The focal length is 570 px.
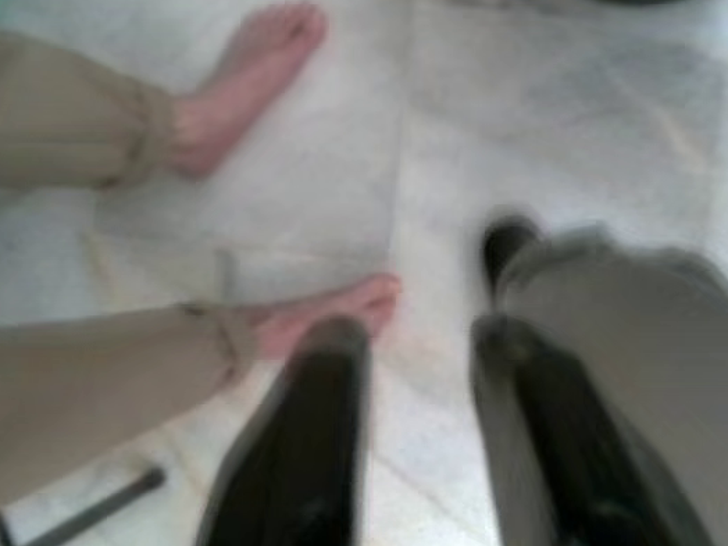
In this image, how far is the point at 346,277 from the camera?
652 mm

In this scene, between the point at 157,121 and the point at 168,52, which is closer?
the point at 157,121

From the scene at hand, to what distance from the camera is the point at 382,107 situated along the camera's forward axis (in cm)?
64.0

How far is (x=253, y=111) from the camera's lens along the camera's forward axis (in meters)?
0.657

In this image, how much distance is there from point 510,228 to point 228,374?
32.0 centimetres

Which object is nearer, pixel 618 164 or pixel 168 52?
pixel 618 164

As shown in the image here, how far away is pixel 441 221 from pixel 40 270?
593mm

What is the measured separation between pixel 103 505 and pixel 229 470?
2.217 ft

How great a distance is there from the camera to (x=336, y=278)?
655mm

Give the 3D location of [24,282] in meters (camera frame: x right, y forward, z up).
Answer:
(-0.500, 0.843, -0.015)

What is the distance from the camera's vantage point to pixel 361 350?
86mm

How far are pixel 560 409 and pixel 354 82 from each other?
24.61 inches

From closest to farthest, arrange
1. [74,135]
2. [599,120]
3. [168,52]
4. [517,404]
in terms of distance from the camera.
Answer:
[517,404] → [74,135] → [599,120] → [168,52]

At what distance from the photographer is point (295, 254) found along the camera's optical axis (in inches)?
26.31

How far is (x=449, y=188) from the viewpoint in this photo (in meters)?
0.621

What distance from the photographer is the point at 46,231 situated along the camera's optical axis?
0.822 metres

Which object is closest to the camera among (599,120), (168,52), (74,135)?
(74,135)

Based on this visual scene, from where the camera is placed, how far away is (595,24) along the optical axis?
1.908 feet

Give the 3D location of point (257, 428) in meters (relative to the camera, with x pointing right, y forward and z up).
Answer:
(-0.013, 0.071, -0.020)

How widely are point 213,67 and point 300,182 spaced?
17.5 cm

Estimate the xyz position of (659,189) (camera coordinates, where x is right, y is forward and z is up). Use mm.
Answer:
(301, 570, 85)
